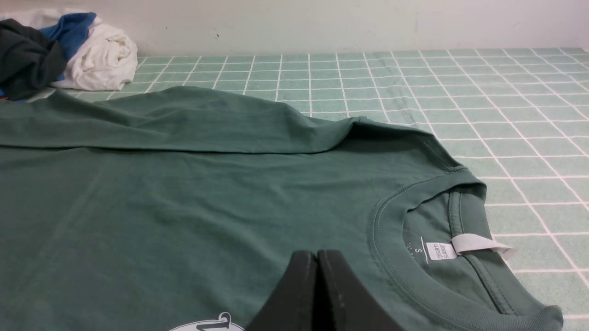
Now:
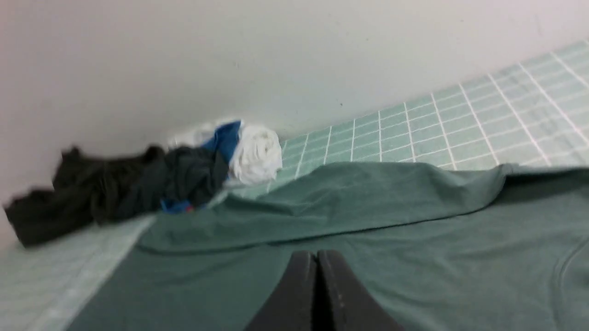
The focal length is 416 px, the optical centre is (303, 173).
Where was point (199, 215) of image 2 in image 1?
[11, 107]
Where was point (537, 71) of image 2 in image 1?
[402, 59]
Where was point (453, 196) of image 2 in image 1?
[302, 136]
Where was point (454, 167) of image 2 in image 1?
[310, 115]
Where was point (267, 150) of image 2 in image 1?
[120, 58]
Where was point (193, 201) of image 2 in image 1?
[8, 91]
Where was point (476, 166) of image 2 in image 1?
[330, 118]
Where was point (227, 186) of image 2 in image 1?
[58, 86]
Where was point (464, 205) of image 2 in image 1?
[310, 145]
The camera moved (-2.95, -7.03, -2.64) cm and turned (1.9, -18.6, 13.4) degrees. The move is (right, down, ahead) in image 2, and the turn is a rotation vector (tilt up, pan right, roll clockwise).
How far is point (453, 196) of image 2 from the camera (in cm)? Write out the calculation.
In image 1: (302, 136)
Lens distortion: small
With the camera's turn undone = (302, 136) rotated by (-1.9, 18.6, -13.4) degrees = (433, 133)
Parallax in y = 133 − 196 = -63 px
Pixels from centre = 133 − 173 = -40 px
Depth = (focal length × move down − pixels from centre × move ahead) / parallax = (416 × (-7.03) − (-40) × (-2.64)) / (-63) = (-2924.48 − 105.6) / (-63) = -3030.08 / (-63) = 48.1 cm
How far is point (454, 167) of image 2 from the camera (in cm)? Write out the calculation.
In image 1: (310, 115)
Lens distortion: small
With the camera's turn undone = (310, 115) rotated by (-1.9, 18.6, -13.4) degrees = (436, 110)
Parallax in y = 110 − 167 = -57 px
Pixels from centre = 110 − 173 = -63 px
Depth = (focal length × move down − pixels from centre × move ahead) / parallax = (416 × (-7.03) − (-63) × (-2.64)) / (-57) = (-2924.48 − 166.32) / (-57) = -3090.8 / (-57) = 54.2 cm
